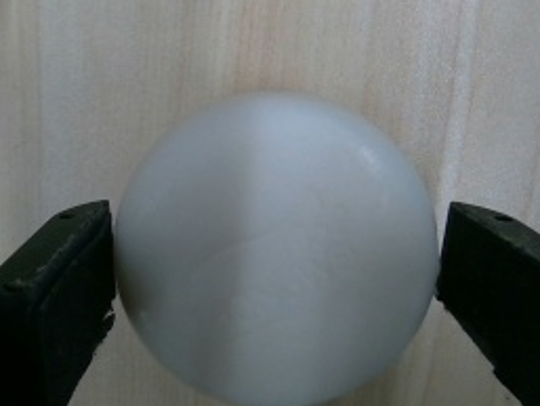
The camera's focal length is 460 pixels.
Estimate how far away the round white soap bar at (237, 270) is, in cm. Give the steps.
Real span ≈ 5.4 cm
Edge pixels: (132, 323), (418, 180)
Span in the image = sqrt((418 - 132)^2 + (323 - 180)^2) = 320 px
Distance from the camera = focal length * real span / span in the image = 460 * 5.4 / 320 = 7.8 cm
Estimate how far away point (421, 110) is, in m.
0.115
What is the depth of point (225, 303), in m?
0.076
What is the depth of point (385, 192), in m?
0.072
